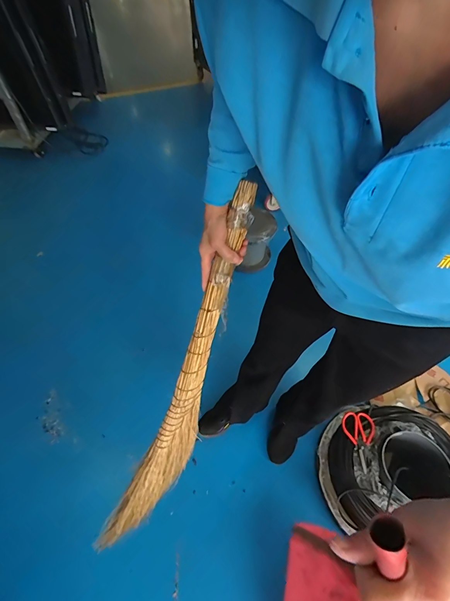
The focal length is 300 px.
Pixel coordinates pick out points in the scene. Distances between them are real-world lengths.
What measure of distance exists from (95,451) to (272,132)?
1214 millimetres

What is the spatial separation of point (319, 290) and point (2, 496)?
1.141m

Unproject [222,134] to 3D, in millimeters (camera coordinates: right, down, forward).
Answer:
(-4, -263, 472)

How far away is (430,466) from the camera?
904 mm

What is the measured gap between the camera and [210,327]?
0.607m

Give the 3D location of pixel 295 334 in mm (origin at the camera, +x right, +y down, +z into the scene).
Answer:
(178, 85, 747)

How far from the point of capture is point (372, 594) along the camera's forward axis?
208mm

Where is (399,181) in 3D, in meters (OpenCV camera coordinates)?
(0.118, -0.080, 0.200)

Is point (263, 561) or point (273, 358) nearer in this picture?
point (273, 358)

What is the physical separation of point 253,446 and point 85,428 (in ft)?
2.103

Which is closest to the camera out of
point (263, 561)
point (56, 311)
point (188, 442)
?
point (188, 442)

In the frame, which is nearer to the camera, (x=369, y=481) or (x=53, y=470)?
(x=369, y=481)

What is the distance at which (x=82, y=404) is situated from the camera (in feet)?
4.035

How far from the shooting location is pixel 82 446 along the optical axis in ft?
3.550

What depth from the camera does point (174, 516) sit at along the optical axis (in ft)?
3.170

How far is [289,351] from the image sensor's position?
0.795 meters

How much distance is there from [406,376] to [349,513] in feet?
1.918

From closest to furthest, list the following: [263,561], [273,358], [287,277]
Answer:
1. [287,277]
2. [273,358]
3. [263,561]

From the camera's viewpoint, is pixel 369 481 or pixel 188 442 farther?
pixel 369 481

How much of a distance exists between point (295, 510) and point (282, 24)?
1.190 meters

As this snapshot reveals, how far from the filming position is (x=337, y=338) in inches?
26.02

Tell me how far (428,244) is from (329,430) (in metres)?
1.044

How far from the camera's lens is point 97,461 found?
1.087 metres
